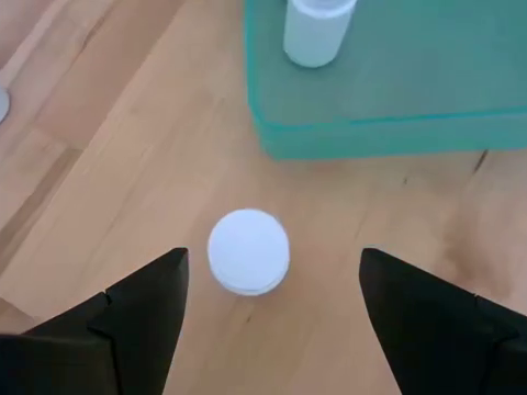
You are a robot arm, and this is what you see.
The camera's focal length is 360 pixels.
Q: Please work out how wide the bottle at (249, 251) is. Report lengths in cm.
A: 3.3
